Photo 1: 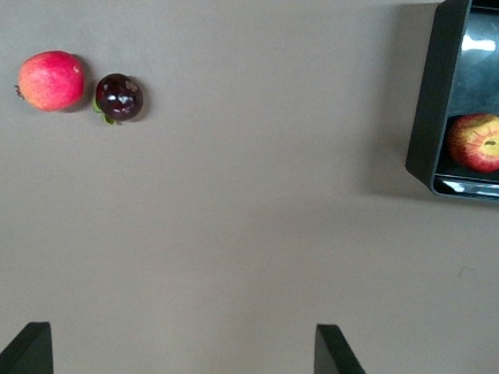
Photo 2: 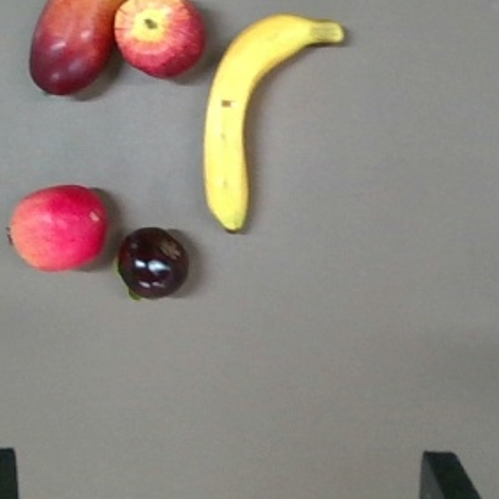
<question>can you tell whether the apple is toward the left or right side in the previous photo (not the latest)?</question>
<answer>Right.</answer>
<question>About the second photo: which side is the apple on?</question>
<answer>Left.</answer>
